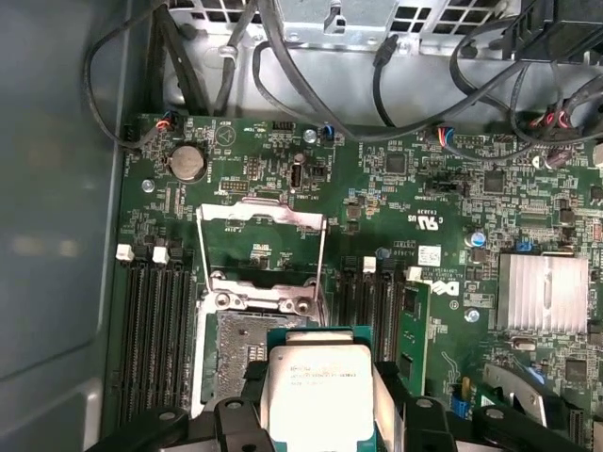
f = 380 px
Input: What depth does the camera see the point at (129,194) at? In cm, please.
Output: roughly 22.3 cm
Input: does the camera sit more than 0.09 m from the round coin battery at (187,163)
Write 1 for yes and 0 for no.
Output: 1
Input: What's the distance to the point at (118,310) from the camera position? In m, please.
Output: roughly 0.219 m
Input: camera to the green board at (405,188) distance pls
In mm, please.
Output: roughly 220 mm
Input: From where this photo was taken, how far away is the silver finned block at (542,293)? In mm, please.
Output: roughly 204 mm
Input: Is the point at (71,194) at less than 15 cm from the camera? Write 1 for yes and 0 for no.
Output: 0
